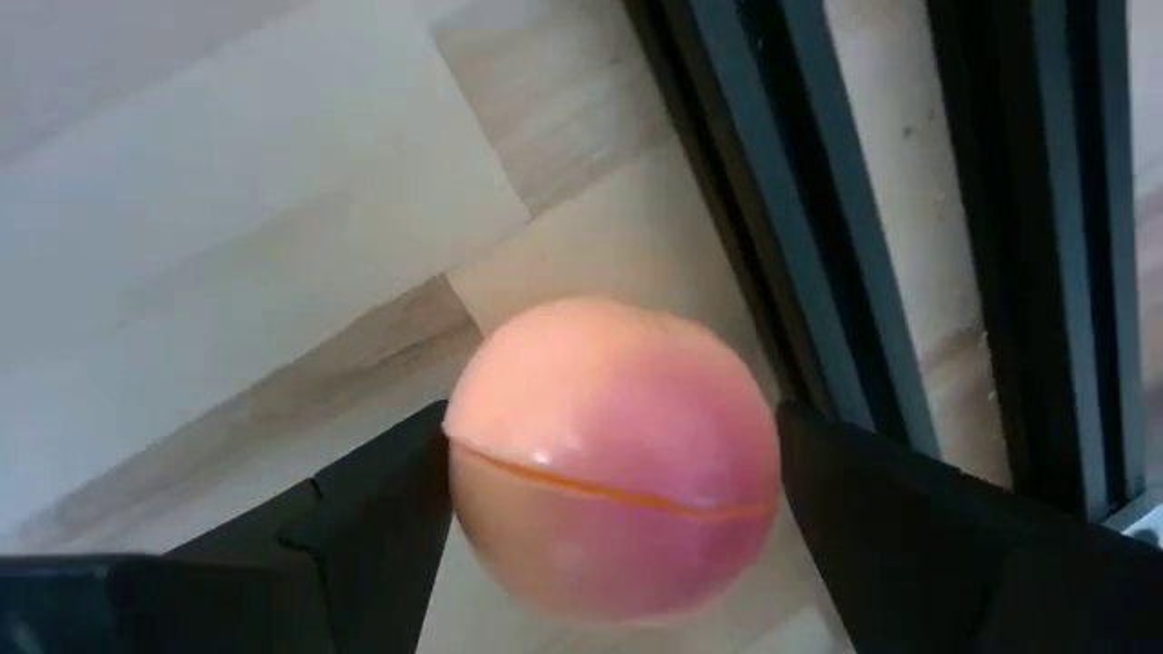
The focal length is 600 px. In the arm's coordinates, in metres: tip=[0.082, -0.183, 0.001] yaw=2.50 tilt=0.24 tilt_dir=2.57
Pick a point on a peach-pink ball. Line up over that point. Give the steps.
Peach-pink ball: at (611, 424)
Where the gripper would land: (637, 426)
Error right in the image ~ -0.013 m
Error up in the image ~ 0.015 m
Image right, in the arm's axes = (cos(yaw), sin(yaw)) = (cos(2.50), sin(2.50)) = (-0.801, 0.598)
Image up, in the arm's axes = (-sin(yaw), cos(yaw)) = (-0.598, -0.801)
Move = error right * image right + error up * image up = -0.013 * (-0.801, 0.598) + 0.015 * (-0.598, -0.801) = (0.001, -0.020) m
Target = tip + move = (0.082, -0.183) + (0.001, -0.020) = (0.083, -0.203) m
Distance to move = sqrt(0.001**2 + (-0.020)**2) = 0.02002 m
Already lined up (within 0.02 m)? 0.02002 >= 0.02, so no
